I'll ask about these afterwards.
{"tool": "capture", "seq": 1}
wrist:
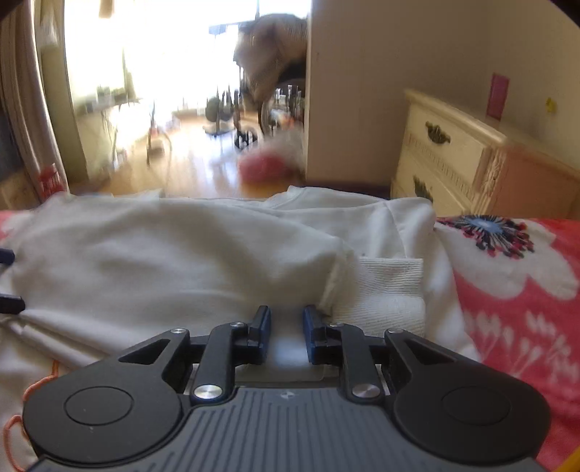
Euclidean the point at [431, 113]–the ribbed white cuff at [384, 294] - 743 mm
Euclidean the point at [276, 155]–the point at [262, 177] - 128 mm
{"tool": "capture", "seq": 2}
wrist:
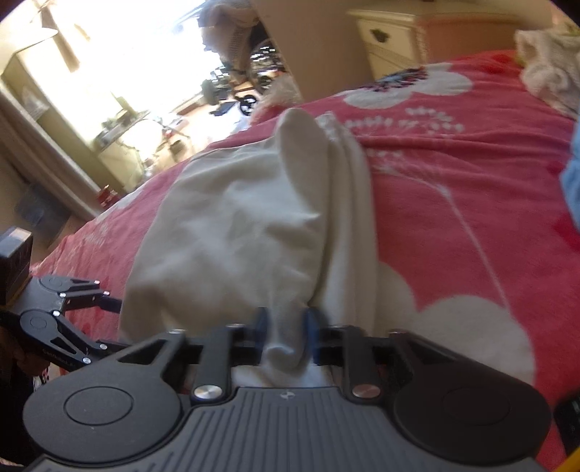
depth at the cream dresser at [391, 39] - 601 mm
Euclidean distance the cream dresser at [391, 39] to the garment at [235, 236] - 816 mm
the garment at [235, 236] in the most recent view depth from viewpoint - 227 mm
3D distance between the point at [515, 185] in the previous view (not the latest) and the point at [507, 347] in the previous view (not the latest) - 488 mm
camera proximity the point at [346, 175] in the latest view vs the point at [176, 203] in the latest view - the point at [346, 175] in the latest view
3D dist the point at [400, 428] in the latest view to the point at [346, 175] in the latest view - 217 mm
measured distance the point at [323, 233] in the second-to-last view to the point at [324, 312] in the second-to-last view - 65 mm
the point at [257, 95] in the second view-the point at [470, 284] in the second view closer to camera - the point at [470, 284] in the second view
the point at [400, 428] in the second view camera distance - 44 mm
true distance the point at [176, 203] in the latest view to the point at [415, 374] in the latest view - 299 mm
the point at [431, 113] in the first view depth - 643 mm
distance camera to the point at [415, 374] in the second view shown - 61 mm
